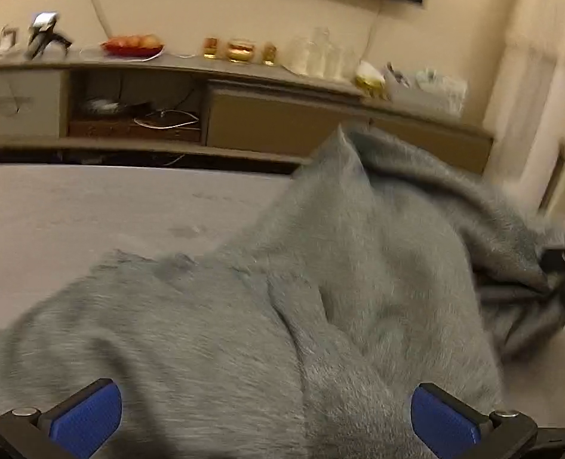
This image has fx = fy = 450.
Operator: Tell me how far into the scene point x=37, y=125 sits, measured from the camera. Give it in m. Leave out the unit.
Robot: 1.37
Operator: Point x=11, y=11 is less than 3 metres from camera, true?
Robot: yes
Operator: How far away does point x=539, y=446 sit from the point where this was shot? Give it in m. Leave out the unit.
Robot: 0.08
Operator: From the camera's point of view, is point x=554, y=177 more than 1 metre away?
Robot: yes
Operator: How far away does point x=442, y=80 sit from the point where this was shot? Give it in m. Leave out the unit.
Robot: 1.96
